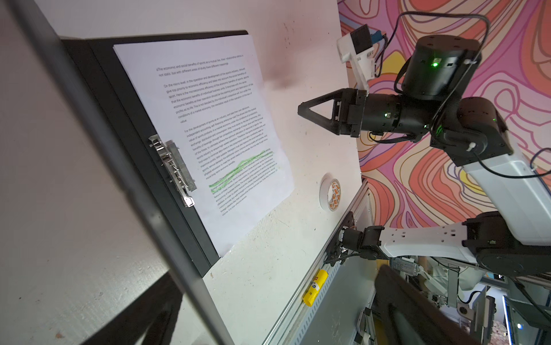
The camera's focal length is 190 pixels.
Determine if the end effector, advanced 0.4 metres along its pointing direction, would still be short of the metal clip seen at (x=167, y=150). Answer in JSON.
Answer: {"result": false}
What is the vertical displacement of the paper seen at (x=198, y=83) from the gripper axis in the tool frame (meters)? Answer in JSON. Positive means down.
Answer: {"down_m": -0.067}
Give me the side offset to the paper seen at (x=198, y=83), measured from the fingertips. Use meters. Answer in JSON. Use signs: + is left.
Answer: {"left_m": 0.112}
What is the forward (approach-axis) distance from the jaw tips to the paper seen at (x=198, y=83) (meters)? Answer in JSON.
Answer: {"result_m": 0.249}
